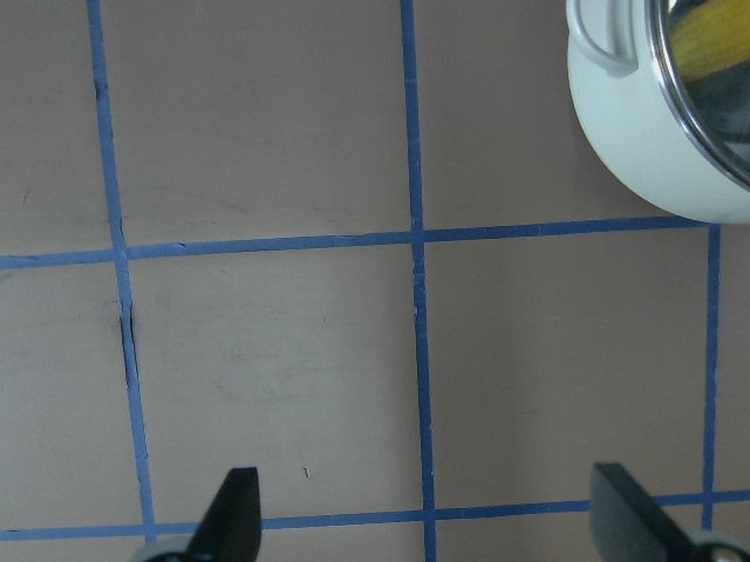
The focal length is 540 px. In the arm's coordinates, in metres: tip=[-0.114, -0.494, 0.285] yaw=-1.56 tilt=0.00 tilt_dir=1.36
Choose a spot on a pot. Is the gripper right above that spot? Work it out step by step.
Pot: pixel (660, 67)
Where the gripper would land: (394, 317)
Offset right in the picture: about 0.139 m
Offset up in the picture: about 0.158 m
Picture right, in the arm's axes = (cos(yaw), sin(yaw)) = (cos(-1.56), sin(-1.56)) = (0.011, -1.000)
Picture up, in the arm's axes = (-sin(yaw), cos(yaw)) = (1.000, 0.011)
Move = offset right * picture right + offset up * picture up = 0.139 * (0.011, -1.000) + 0.158 * (1.000, 0.011) = (0.160, -0.137) m
Target = tip + move = (-0.114, -0.494) + (0.160, -0.137) = (0.046, -0.631) m
Length of the move = sqrt(0.160^2 + (-0.137)^2) = 0.211 m
Lined up (within 0.02 m)? 0.211 >= 0.02, so no
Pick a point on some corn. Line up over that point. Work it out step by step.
Corn: pixel (711, 35)
Where the gripper would land: (394, 317)
Offset right in the picture: about 0.195 m
Offset up in the picture: about 0.190 m
Picture right, in the arm's axes = (cos(yaw), sin(yaw)) = (cos(-1.56), sin(-1.56)) = (0.011, -1.000)
Picture up, in the arm's axes = (-sin(yaw), cos(yaw)) = (1.000, 0.011)
Move = offset right * picture right + offset up * picture up = 0.195 * (0.011, -1.000) + 0.190 * (1.000, 0.011) = (0.192, -0.193) m
Target = tip + move = (-0.114, -0.494) + (0.192, -0.193) = (0.078, -0.687) m
Length of the move = sqrt(0.192^2 + (-0.193)^2) = 0.272 m
Lined up before the move (within 0.02 m)? 0.272 >= 0.02, so no
